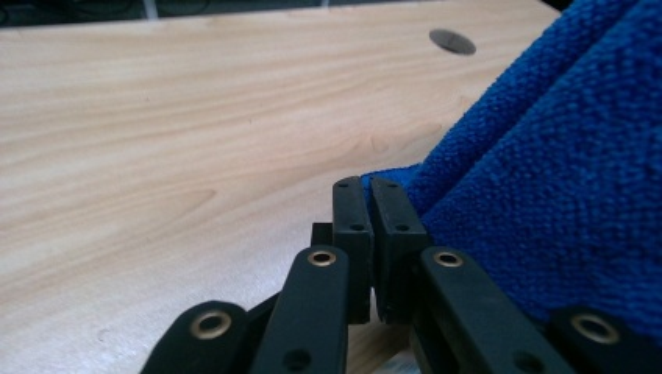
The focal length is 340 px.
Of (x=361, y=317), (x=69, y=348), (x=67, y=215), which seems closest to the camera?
(x=361, y=317)

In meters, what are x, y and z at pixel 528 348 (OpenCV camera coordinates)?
(0.030, 0.025, 0.051)

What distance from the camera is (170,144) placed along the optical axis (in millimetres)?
186

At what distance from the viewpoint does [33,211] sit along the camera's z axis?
0.147 metres

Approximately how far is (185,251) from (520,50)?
1.259ft

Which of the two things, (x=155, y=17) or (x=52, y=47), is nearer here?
(x=52, y=47)

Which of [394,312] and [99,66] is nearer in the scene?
[394,312]

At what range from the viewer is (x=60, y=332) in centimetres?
12.1

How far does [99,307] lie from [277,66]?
0.627ft

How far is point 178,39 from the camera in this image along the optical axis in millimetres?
250

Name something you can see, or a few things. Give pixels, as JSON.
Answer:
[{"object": "cloth", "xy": [545, 194]}]

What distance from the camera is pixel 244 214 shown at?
0.548ft

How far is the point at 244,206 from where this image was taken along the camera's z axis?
0.170 m

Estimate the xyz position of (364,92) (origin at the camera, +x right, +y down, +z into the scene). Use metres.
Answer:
(0.025, -0.071, 0.253)

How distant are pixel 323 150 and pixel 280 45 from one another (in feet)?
0.386

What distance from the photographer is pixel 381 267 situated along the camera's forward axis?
0.081 metres

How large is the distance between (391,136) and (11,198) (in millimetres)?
201

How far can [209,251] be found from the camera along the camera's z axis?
0.496 feet
